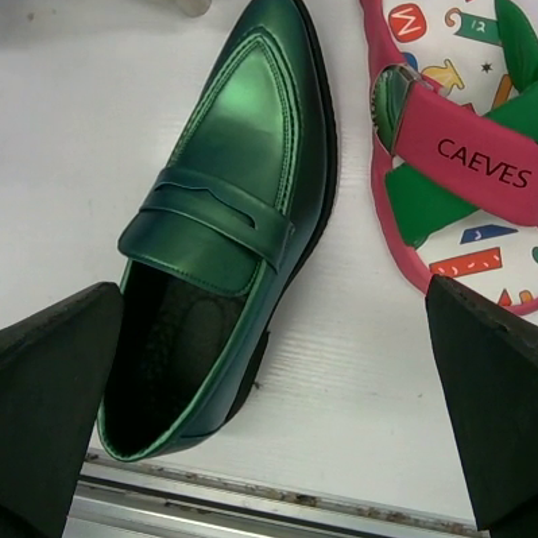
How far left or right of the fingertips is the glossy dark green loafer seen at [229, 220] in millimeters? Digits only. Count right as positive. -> -29
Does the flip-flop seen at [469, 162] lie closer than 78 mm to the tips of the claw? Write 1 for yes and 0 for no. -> 0
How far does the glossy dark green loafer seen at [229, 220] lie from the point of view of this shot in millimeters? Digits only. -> 303
